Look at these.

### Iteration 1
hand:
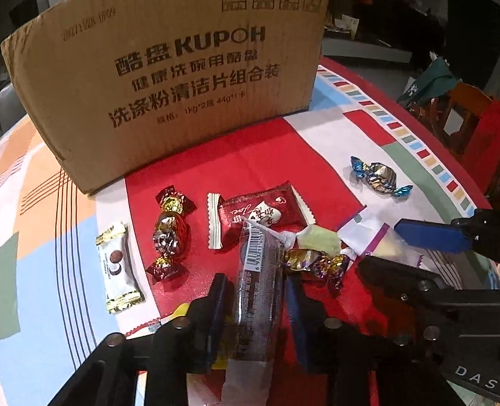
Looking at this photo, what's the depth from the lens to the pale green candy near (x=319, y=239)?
5.2 inches.
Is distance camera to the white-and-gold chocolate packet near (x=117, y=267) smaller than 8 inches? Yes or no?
Yes.
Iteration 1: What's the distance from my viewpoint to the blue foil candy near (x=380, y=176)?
6.1 inches.

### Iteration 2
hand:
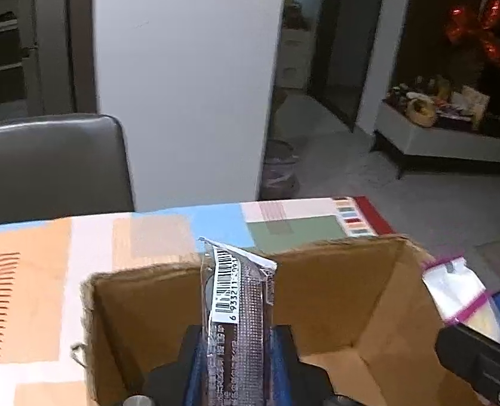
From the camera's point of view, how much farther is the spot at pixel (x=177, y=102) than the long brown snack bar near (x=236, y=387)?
44.1 inches.
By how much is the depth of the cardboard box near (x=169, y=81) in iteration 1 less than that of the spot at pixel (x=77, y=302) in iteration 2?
8.9 inches.
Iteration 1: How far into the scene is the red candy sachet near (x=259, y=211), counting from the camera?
5.2 inches.
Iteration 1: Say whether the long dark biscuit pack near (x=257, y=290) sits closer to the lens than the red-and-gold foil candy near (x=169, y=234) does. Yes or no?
Yes.
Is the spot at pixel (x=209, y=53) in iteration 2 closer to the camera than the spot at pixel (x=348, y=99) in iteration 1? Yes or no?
No.
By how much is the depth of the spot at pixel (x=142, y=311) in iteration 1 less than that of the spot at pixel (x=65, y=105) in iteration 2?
42.6 inches.
